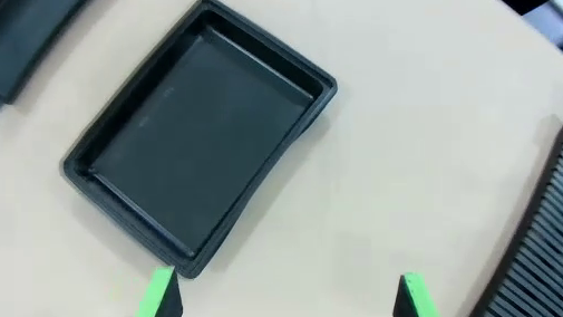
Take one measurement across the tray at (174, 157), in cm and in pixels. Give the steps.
Real size ≈ 18.6 cm
Opposite edges: (124, 227), (268, 35)
Size in pixels = √((268 - 124)² + (227 - 35)²) = 240 px
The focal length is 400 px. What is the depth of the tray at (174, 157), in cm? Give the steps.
Distance = focal length × real size / size in pixels = 400 × 18.6 / 240 = 31.0 cm
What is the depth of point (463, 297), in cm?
30.6
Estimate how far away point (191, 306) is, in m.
0.299
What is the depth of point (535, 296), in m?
0.289
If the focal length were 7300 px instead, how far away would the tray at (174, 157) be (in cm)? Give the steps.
Distance = focal length × real size / size in pixels = 7300 × 18.6 / 240 = 565.8 cm
